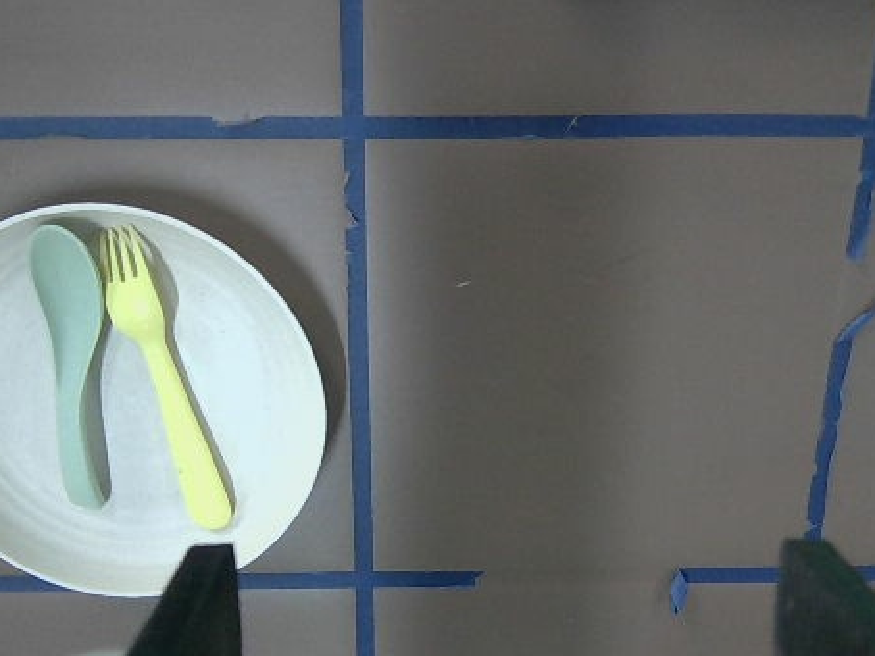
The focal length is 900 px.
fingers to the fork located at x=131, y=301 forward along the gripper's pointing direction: 25.3 centimetres
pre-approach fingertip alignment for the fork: Left by 15.8 centimetres and up by 0.6 centimetres
